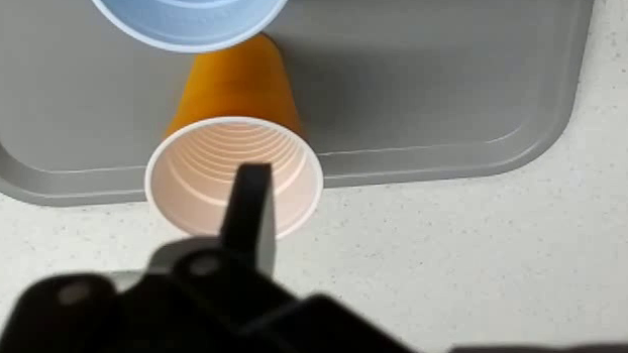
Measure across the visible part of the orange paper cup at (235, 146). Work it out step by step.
Real size ≈ 8.4 cm
Opposite edges: (146, 179), (298, 124)
Size in pixels = √((298 - 146)² + (179 - 124)²) = 162 px
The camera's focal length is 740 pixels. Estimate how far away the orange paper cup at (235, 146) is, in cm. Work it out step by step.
Depth = focal length · real size / size in pixels = 740 · 8.4 / 162 = 38.4 cm
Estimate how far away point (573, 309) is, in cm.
66.0
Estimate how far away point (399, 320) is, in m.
0.65
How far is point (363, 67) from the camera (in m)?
0.49
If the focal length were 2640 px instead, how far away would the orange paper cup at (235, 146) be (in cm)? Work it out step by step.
Depth = focal length · real size / size in pixels = 2640 · 8.4 / 162 = 136.9 cm
